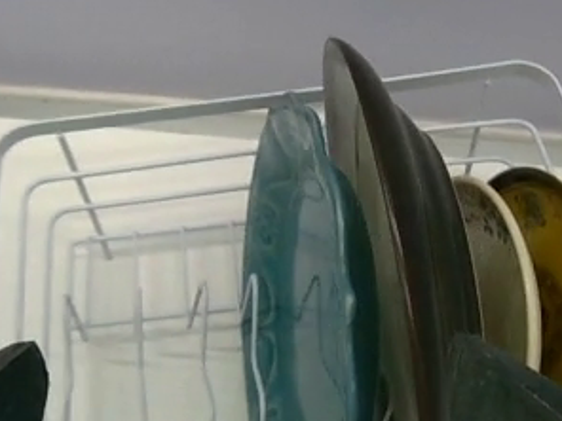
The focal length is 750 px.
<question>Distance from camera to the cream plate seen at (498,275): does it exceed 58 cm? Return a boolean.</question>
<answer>false</answer>
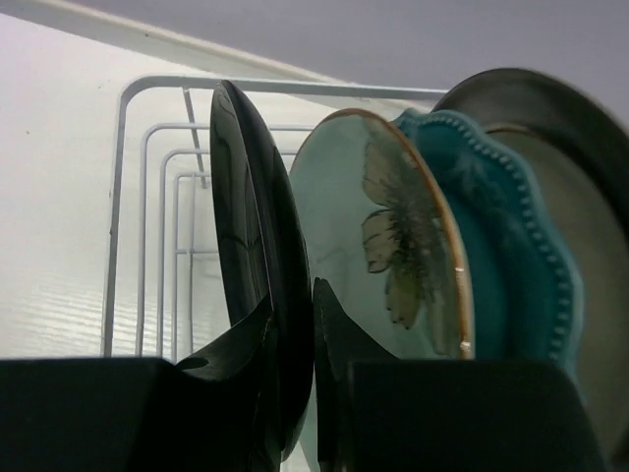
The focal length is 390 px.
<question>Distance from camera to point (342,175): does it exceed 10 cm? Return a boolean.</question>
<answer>true</answer>
